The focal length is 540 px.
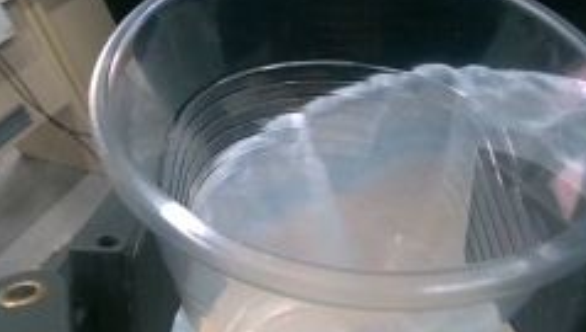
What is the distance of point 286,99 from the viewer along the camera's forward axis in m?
0.15

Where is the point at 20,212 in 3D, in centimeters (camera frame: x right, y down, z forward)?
(-92.7, 15.9, 178.6)

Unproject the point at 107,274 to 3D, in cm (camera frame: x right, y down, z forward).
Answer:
(-2.6, 1.5, 7.4)

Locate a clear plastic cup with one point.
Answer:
(370, 222)

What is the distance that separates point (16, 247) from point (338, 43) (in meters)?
1.78

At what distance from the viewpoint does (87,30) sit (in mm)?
1603

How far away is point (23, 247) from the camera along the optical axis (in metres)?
1.65

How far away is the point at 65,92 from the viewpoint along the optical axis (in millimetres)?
1594

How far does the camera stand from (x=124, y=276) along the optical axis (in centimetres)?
7.4

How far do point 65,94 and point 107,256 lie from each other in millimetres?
1677

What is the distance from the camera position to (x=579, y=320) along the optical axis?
3.09 inches

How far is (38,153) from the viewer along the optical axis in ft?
6.64

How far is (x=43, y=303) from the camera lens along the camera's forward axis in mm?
67
